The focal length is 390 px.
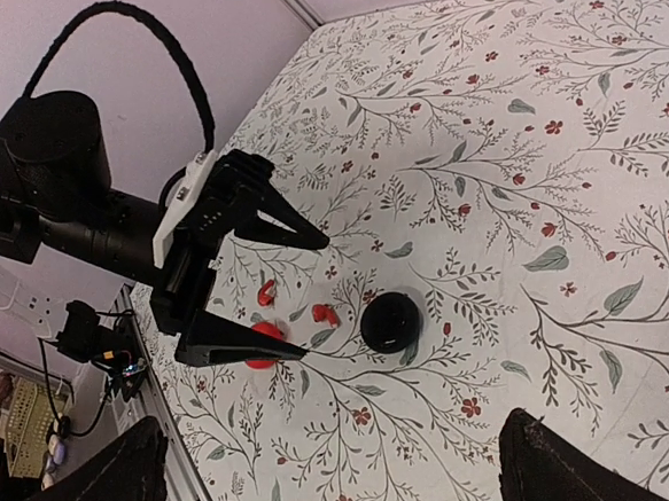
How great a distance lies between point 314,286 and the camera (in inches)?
15.30

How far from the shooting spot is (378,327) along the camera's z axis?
11.63 inches

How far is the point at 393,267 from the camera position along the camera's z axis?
33.7cm

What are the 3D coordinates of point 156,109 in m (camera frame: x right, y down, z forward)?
(-0.358, -0.282, 0.696)

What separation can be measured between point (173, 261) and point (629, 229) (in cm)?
30.0

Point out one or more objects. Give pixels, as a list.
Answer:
- red round case (262, 363)

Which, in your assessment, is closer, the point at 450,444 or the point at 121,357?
the point at 450,444

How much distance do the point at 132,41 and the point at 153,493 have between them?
2.607ft

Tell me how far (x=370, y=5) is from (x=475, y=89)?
0.418 metres

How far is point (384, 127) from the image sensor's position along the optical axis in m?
0.437

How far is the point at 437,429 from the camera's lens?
0.800 ft

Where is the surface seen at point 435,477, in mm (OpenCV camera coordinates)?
(68, 152, 226)

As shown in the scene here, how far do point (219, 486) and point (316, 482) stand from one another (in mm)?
128

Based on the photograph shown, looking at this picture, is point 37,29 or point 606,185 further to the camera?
point 37,29

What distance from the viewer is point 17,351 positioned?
2.122ft

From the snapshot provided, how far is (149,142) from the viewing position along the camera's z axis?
71.1 centimetres

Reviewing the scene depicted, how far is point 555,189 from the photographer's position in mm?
266

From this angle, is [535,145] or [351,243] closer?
[535,145]
